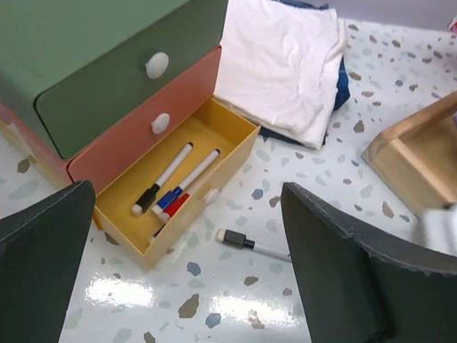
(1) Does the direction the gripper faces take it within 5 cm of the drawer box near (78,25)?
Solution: No.
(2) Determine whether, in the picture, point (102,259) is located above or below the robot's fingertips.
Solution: Below.
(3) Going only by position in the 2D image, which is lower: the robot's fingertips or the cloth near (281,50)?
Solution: The robot's fingertips.
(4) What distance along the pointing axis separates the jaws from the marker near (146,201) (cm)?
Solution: Approximately 11.5 cm.
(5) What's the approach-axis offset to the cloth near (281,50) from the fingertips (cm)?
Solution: Approximately 34.2 cm.
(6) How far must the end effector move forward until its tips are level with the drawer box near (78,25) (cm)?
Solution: Approximately 12.8 cm.
